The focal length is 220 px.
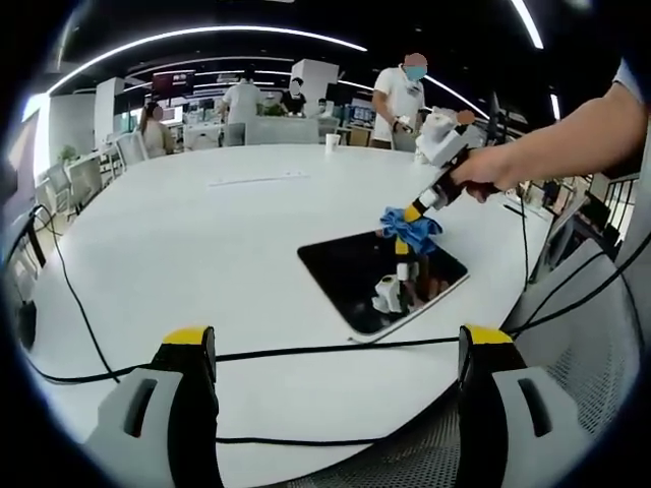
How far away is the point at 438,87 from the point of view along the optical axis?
3697 mm

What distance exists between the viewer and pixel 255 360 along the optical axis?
0.163 metres

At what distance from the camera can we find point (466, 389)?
0.198ft

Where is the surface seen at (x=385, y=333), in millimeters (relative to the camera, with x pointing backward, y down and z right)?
(-203, 94, 49)

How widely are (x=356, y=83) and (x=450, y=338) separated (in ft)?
18.507

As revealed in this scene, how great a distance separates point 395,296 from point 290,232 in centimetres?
19.5

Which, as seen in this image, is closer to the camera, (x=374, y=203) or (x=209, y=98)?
(x=374, y=203)

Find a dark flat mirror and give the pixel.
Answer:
(356, 275)

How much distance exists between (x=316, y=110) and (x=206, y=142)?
2522 mm

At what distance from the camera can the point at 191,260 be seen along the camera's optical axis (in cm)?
25.4

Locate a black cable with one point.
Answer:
(305,351)

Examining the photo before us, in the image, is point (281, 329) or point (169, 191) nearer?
point (281, 329)

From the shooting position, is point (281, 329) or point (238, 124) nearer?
point (281, 329)

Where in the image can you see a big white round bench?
(183, 234)

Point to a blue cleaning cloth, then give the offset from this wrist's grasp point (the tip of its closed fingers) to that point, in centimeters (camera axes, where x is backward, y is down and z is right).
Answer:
(409, 230), offset (-23.7, -7.2, 12.9)

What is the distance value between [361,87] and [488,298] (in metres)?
5.525

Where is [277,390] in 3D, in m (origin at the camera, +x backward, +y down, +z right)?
(-0.142, 0.123, -0.049)

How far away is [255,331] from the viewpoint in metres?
0.188

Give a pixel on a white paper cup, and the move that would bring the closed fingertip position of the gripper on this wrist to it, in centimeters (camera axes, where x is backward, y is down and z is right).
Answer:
(331, 143), offset (-86.8, -54.0, -2.6)

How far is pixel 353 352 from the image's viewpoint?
185 mm

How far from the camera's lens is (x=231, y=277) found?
24.4 cm

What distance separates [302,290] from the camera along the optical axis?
0.801 ft
